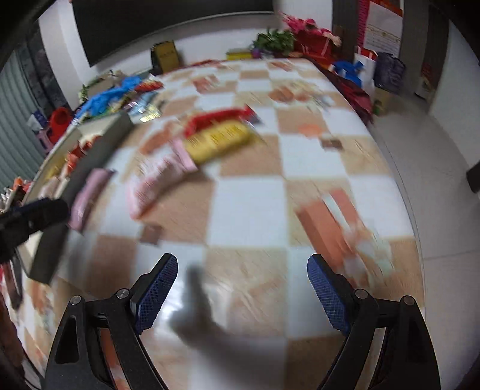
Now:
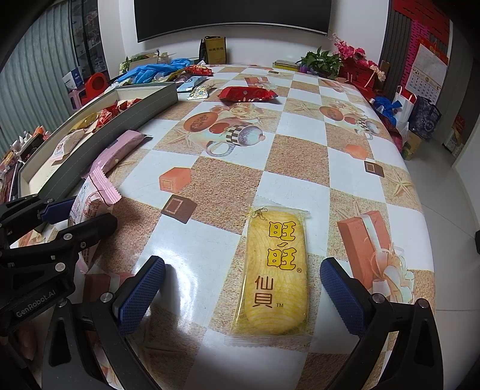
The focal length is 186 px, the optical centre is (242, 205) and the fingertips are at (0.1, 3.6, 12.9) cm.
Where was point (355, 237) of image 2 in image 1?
[318, 221]
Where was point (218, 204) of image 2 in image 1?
[183, 222]
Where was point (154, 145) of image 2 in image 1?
[119, 178]
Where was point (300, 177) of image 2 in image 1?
[253, 174]
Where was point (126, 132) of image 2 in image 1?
[92, 172]
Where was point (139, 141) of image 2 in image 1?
[105, 178]
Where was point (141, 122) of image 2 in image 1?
[103, 157]
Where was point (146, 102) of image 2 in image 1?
[104, 136]
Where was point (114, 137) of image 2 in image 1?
[83, 179]
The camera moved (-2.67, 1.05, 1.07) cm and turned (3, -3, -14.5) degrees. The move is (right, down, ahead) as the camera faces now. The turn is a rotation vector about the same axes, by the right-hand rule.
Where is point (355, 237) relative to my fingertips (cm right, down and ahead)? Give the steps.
Same point in image 1: (318, 221)
Lens distortion: too large to triangulate
Depth by eye ≈ 12.1 cm
Right of the camera ≈ 8.7 cm
Down from the camera ≈ 2.4 cm
From the fingertips = (right, down, depth) - fingertips = (8.7, 2.4, 12.1) - (0.1, 3.6, 12.9) = (8.6, -1.2, -0.8) cm
Between the fingers? no
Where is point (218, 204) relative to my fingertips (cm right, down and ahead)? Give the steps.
Same point in image 1: (183, 222)
Lens distortion: too large to triangulate
Depth by eye ≈ 13.9 cm
Right of the camera = (x - centre x) · depth / focal length = (218 - 242) · 13.9 / 186 = -1.8 cm
Down from the camera = (y - centre y) · depth / focal length = (204 - 205) · 13.9 / 186 = -0.1 cm
From the fingertips = (right, down, depth) - fingertips = (-1.8, -0.1, 13.9) - (0.1, 3.6, 12.9) = (-1.9, -3.7, 1.0) cm
Between the fingers? no
